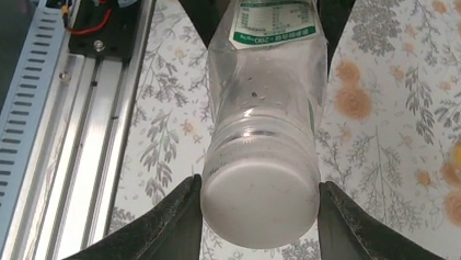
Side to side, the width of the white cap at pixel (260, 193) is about 1.4 inches.
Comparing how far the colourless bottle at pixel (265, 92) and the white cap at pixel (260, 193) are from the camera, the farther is the colourless bottle.
